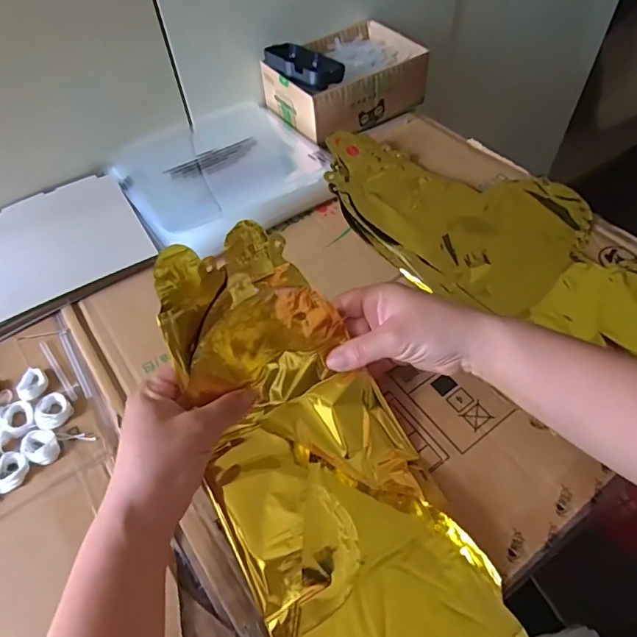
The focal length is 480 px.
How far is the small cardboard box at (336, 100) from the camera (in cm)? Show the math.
Edges: (265, 102), (424, 92)
Actual size ≈ 21.0 cm
Size in the image = sqrt((424 - 265)^2 + (102 - 92)^2) = 159 px
Distance = focal length * actual size / size in the image = 480 * 21.0 / 159 = 63.4 cm
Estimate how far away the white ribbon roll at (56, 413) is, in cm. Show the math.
Edges: (34, 411), (73, 411)
Actual size ≈ 3.3 cm
Size in the image = 73 - 34 = 39 px
Distance = focal length * actual size / size in the image = 480 * 3.3 / 39 = 40.6 cm
